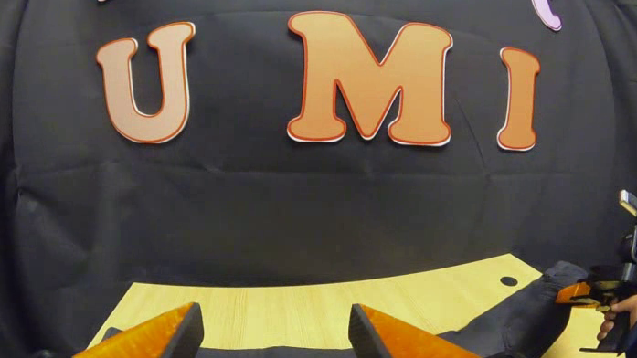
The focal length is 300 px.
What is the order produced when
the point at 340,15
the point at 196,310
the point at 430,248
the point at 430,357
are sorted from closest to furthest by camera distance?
the point at 430,357 < the point at 196,310 < the point at 340,15 < the point at 430,248

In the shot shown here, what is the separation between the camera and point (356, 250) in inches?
27.08

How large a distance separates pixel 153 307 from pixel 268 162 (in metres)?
0.478

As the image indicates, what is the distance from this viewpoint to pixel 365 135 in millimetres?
602

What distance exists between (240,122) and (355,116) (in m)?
0.234

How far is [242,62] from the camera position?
1.769 ft

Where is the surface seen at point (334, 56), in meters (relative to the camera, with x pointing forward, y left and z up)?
(0.546, -0.039, 0.282)

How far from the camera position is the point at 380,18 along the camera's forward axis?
1.747 feet

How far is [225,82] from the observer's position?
547mm

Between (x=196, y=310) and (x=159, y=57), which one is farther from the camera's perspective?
(x=159, y=57)

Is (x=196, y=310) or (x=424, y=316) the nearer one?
(x=196, y=310)

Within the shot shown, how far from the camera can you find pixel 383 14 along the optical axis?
20.88 inches

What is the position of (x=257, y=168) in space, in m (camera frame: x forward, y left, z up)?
(0.601, 0.127, 0.025)

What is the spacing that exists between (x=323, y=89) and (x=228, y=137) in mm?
226

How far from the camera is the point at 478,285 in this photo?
0.652 meters

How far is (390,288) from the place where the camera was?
0.683 metres

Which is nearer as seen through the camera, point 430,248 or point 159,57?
point 159,57

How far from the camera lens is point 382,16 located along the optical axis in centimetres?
53.2

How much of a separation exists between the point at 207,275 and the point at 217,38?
2.067 ft

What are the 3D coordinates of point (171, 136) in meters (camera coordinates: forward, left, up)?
(0.570, 0.316, 0.108)

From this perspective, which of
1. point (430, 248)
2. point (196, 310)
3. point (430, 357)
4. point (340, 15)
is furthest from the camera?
point (430, 248)

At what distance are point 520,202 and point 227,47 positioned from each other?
0.900 metres

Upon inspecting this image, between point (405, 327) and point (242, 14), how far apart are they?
2.107 feet
